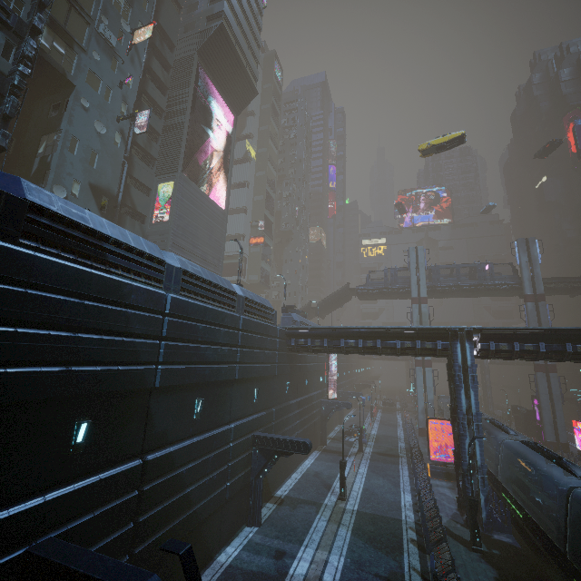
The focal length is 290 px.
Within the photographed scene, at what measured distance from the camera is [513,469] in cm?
1767

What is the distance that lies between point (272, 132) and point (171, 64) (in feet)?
131

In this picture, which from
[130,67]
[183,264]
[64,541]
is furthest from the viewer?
[130,67]

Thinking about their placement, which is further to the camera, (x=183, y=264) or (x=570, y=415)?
(x=570, y=415)

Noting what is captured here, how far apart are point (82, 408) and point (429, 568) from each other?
1706 cm

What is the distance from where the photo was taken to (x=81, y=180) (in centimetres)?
2117

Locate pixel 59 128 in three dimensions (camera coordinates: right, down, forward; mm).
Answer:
(-16341, -11461, 20547)

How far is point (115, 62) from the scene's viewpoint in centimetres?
2445

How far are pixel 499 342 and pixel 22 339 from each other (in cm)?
2420

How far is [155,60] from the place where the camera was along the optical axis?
100 ft

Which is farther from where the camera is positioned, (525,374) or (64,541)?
(525,374)

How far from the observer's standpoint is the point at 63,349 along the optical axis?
7824 millimetres

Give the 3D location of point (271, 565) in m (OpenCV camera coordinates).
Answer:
(-0.88, 13.04, 13.80)

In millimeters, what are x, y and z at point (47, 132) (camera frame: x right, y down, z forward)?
(-17489, -11344, 20922)

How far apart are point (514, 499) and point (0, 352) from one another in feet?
81.8

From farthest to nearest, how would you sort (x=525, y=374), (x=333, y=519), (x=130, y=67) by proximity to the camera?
1. (x=525, y=374)
2. (x=130, y=67)
3. (x=333, y=519)

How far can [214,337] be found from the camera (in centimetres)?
1448

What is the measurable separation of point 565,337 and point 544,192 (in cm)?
8513

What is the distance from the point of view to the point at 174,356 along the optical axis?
11797 mm

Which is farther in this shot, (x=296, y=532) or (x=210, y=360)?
(x=296, y=532)

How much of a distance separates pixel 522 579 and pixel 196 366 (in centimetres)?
1809

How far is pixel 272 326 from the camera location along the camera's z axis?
21531 millimetres

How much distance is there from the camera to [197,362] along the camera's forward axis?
1323 cm
